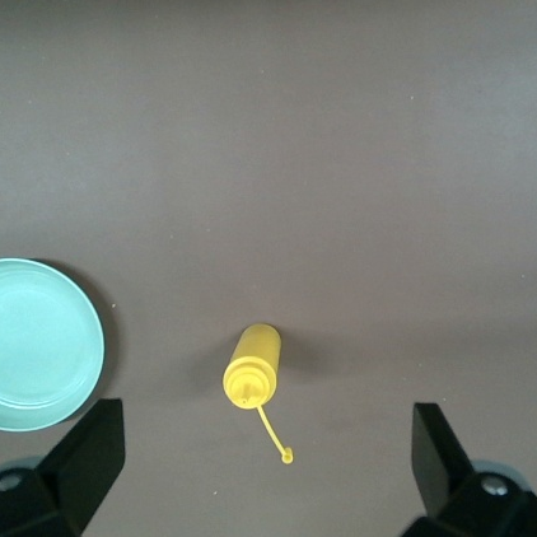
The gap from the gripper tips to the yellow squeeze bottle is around 27.7 centimetres.
